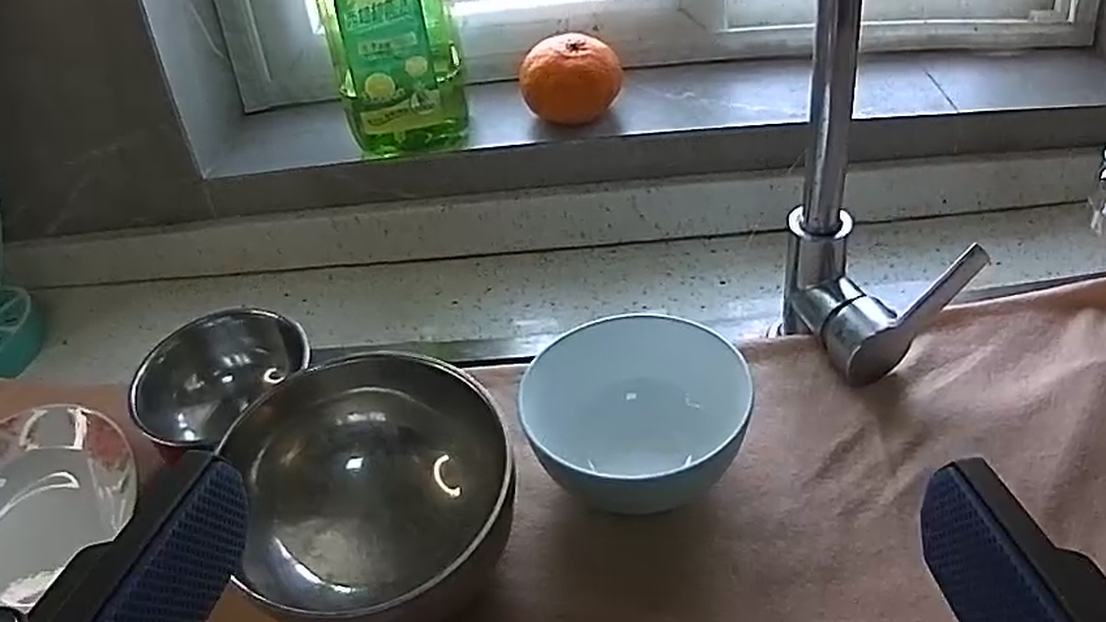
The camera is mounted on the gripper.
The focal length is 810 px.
Operator: In the picture, would the large steel bowl at (369, 496) be moved right or left to get to the tall chrome faucet?
1: right
2: left
Robot: 1: right
Operator: Relative to the camera, is the orange at (571, 78) closer or farther than the tall chrome faucet?
1: closer
2: farther
Robot: 2: farther
Operator: If the robot picked up the orange at (571, 78), would it need to carry it left or right to reach the large steel bowl at (369, 496)?
1: right
2: left
Robot: 2: left
Operator: Is the orange at (571, 78) too wide to fit between the fingers when they open to 10 cm?
1: No
2: Yes
Robot: 1: No
